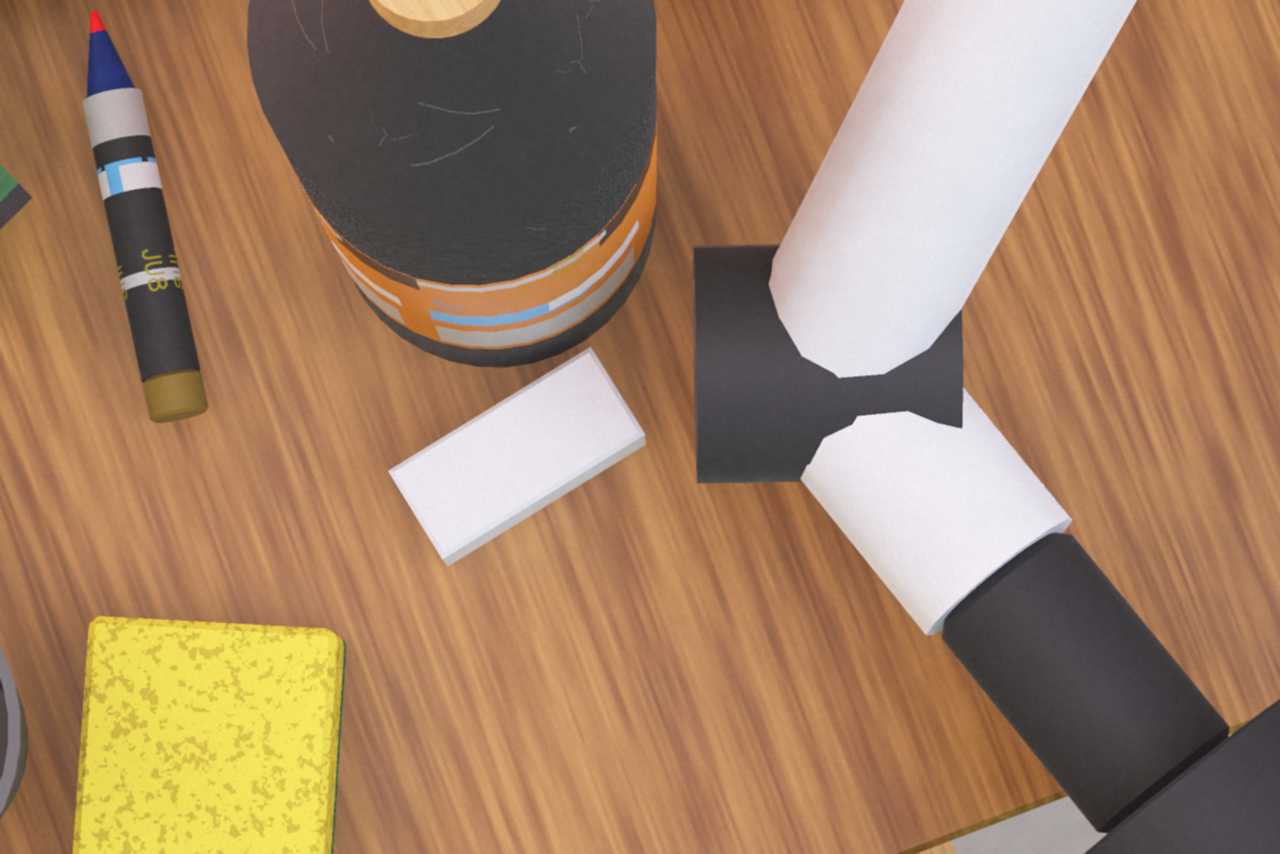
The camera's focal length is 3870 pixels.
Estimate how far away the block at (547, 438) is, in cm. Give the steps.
True size ≈ 6.3 cm
Edges: (417, 518), (619, 394)
Size in pixels = √((619 − 417)² + (518 − 394)²) = 237 px
Distance from the camera = focal length × true size ÷ size in pixels = 3870 × 6.3 ÷ 237 = 102.9 cm
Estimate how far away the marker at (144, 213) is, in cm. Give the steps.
True size ≈ 1.6 cm
Edges: (108, 221), (166, 209)
Size in pixels = √((166 − 108)² + (221 − 209)²) = 59 px
Distance from the camera = focal length × true size ÷ size in pixels = 3870 × 1.6 ÷ 59 = 104.9 cm
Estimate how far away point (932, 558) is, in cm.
94.4
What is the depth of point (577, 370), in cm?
102.7
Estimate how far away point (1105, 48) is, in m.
0.879
